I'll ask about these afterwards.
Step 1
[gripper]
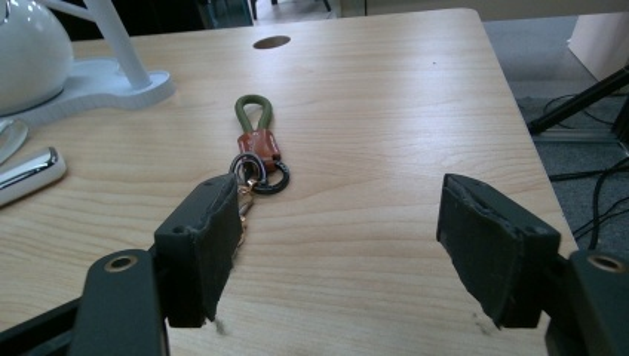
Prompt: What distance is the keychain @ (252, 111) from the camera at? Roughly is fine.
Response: 0.28 m

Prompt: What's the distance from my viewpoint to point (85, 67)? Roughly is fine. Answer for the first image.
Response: 0.41 m

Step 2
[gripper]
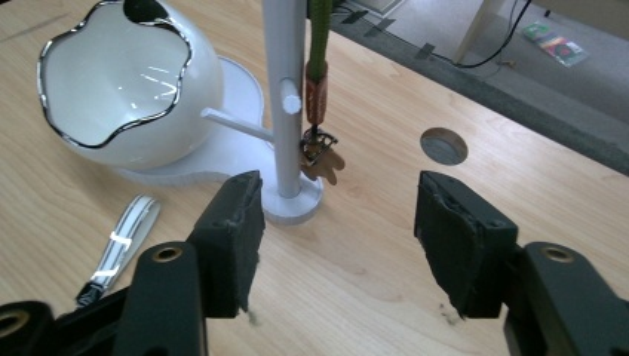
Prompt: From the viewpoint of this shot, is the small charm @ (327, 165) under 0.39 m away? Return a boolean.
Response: true

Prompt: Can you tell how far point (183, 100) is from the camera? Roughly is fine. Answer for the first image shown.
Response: 0.32 m

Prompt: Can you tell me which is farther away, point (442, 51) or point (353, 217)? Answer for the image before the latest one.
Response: point (442, 51)

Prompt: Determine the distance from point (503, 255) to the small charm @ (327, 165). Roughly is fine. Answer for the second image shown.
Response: 0.16 m

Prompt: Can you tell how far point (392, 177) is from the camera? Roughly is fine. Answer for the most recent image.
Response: 0.31 m

